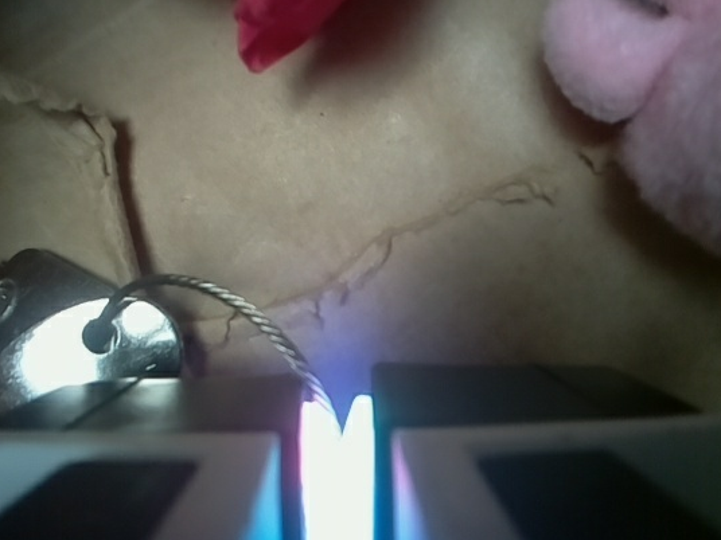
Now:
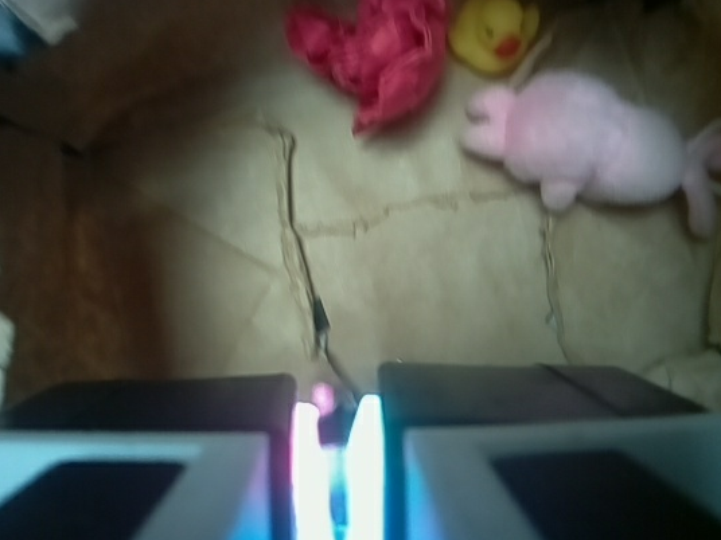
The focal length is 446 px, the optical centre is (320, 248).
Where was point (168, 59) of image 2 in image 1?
out of view
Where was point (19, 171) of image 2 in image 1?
out of view
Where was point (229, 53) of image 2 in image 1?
out of view
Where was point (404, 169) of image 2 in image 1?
[404, 132]
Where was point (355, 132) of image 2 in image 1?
[250, 52]
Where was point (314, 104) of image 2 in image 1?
[152, 30]
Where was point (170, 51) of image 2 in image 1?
out of view
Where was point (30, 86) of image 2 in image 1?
out of view
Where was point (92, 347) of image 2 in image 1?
out of view
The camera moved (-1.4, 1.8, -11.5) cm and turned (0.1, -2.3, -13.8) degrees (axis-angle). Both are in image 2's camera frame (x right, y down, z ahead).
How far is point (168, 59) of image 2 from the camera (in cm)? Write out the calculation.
Match in image 1: out of view, so can't triangulate
Depth ≈ 18.1 cm
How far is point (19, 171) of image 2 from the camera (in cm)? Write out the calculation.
Match in image 1: out of view, so can't triangulate
Depth ≈ 15.6 cm
